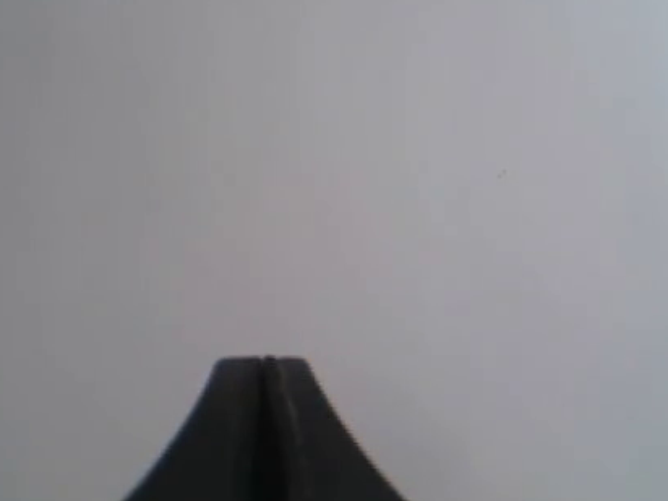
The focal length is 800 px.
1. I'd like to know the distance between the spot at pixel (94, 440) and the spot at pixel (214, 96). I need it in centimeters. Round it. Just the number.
24
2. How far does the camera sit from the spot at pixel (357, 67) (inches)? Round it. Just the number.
21
